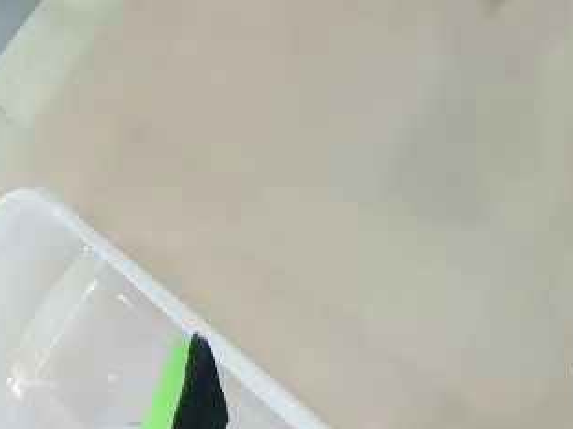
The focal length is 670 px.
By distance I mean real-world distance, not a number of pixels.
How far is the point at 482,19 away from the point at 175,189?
0.909 feet

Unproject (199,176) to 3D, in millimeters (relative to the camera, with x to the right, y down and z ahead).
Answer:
(-70, -29, 525)

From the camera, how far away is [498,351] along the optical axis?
1.429 ft

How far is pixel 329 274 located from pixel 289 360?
70 mm

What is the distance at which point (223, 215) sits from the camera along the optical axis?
0.513 m

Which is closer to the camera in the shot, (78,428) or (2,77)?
(78,428)

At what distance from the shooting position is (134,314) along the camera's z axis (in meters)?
0.525

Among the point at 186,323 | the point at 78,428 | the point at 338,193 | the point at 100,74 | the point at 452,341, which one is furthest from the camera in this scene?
the point at 100,74

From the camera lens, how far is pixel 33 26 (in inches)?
69.60

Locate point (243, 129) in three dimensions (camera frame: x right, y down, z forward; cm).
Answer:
(-3.5, -6.7, 52.1)

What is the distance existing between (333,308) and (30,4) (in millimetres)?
1677

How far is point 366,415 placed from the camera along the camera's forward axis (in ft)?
1.493

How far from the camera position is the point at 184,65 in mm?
549

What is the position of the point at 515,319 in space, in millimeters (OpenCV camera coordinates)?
(156, 75, 436)

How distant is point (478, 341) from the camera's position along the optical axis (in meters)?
0.441

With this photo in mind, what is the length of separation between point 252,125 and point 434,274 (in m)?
0.183

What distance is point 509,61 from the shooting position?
467mm

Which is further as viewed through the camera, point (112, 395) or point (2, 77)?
point (2, 77)

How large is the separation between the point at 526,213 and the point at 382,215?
103mm

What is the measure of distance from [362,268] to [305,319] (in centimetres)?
5.6

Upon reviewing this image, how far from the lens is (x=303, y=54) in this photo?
518mm

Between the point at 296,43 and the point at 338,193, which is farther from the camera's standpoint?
the point at 296,43

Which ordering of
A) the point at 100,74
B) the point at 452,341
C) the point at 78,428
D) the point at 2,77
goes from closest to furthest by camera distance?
the point at 452,341 < the point at 78,428 < the point at 100,74 < the point at 2,77
